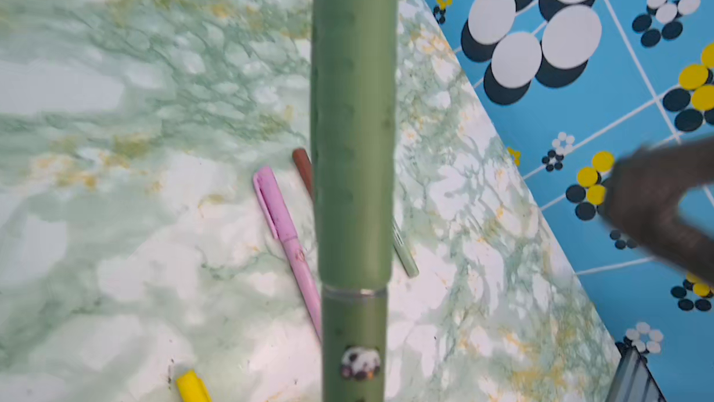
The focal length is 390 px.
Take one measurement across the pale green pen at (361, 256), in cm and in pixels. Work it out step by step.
Actual size ≈ 1.2 cm
Edge pixels: (318, 255), (391, 257)
Size in pixels = √((391 - 318)² + (257 - 255)²) = 73 px
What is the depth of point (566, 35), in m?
0.571
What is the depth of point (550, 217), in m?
0.634
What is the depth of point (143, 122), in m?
0.263
